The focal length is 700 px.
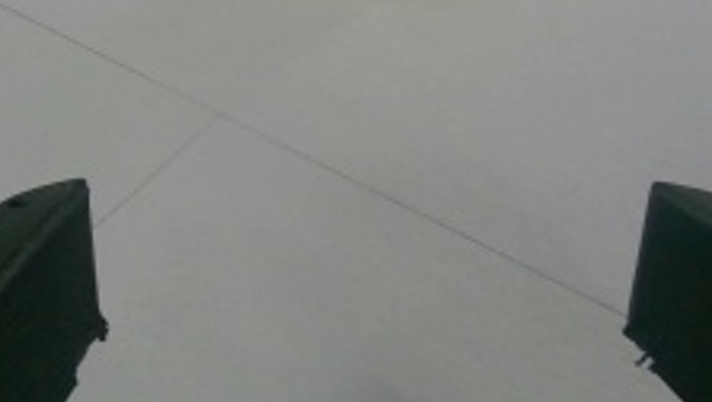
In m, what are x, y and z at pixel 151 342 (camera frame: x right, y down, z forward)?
(-0.044, 0.031, 0.148)

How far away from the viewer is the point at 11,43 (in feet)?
0.691

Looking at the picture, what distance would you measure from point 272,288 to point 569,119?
3.76 inches

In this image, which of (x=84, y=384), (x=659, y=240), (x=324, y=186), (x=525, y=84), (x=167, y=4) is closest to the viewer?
(x=659, y=240)

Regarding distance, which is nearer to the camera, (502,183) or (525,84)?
(502,183)

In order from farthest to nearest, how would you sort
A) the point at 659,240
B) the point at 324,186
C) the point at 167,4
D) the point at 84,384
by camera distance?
the point at 167,4, the point at 324,186, the point at 84,384, the point at 659,240

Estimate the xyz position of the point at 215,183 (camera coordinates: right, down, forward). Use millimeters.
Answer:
(-36, -5, 177)

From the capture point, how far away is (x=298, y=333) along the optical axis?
15.1 cm

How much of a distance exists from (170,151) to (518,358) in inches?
4.00

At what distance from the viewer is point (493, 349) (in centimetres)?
15.0

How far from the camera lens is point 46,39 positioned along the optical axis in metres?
0.212

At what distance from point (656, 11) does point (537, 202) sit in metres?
0.094

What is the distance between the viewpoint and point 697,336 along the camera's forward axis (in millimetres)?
87

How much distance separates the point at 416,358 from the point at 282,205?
51 mm

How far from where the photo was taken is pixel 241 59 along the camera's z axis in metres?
0.208

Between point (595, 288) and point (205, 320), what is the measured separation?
3.43 inches

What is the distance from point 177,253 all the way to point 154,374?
1.21 inches

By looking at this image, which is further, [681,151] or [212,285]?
[681,151]

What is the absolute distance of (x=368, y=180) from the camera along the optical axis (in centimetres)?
17.9

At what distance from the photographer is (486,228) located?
6.71 inches

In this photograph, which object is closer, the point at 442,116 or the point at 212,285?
the point at 212,285

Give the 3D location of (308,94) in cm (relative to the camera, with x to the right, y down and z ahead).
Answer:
(-1.4, -3.1, 19.9)

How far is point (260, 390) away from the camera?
0.142 m
